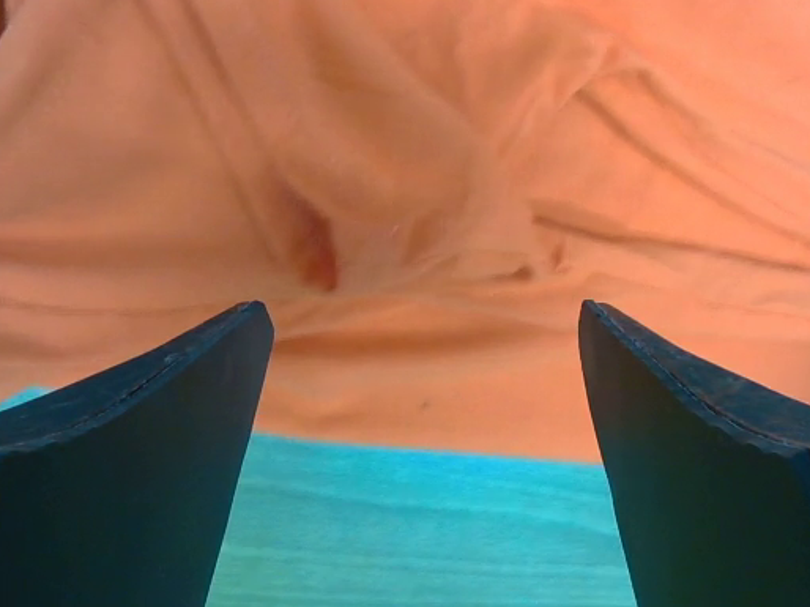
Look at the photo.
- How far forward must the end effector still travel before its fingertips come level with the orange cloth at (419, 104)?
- 9 centimetres
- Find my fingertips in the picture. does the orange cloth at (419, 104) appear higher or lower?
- higher
